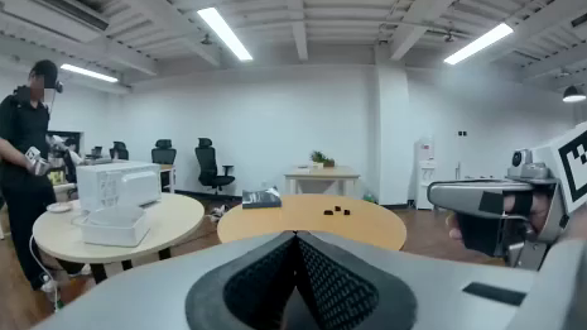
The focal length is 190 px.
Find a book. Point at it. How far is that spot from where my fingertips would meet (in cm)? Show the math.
Where the fingertips would meet: pixel (308, 228), depth ≈ 11.0 cm
Book: pixel (261, 195), depth ≈ 128.9 cm
Forward = object depth - fingertip depth = 128.9 - 11.0 = 117.9 cm
Right of the fingertips ≈ -23.9 cm
Down from the fingertips ≈ 32.9 cm
Distance = sqrt(forward^2 + right^2 + down^2) = sqrt(117.9^2 + (-23.9)^2 + 32.9^2) = 124.7 cm
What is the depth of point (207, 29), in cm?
274.2
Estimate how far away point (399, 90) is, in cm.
309.9
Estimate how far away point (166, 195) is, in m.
1.277
